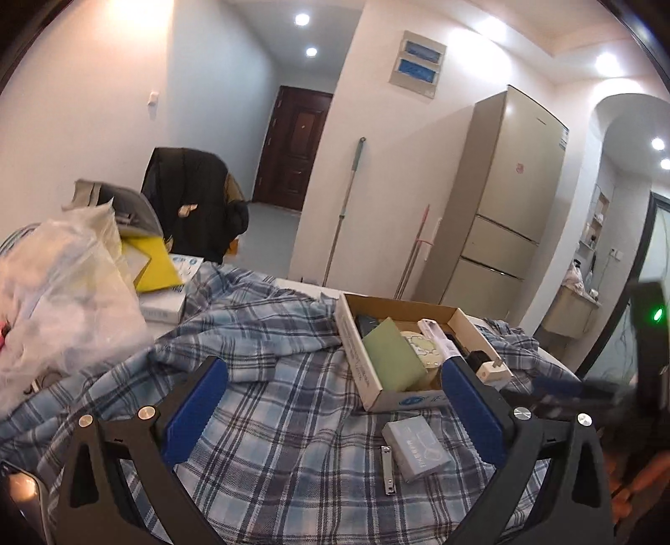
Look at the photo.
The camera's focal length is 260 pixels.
From the lens, the surface at 273,252 is about 8.1 feet away.
The depth at the surface at 263,220 is 11.1 feet.
Measured from the camera, the surface at 379,419 is 0.8 feet away.
The estimated depth of the surface at 326,71 from the camera is 10.1 feet.
The surface at 379,419 and the surface at 273,252 are 7.8 feet apart.
